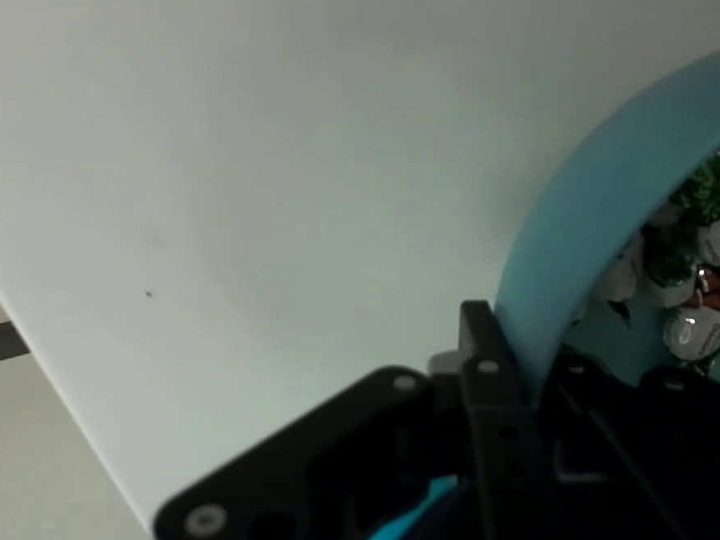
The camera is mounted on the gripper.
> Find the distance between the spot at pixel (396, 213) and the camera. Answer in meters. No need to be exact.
~0.23 m
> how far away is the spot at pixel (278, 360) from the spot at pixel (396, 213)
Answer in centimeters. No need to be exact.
~8 cm
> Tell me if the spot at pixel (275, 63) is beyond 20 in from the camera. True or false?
False
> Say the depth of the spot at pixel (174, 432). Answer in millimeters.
~263 mm
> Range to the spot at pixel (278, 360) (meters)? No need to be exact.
~0.26 m
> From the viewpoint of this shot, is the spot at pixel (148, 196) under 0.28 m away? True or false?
True
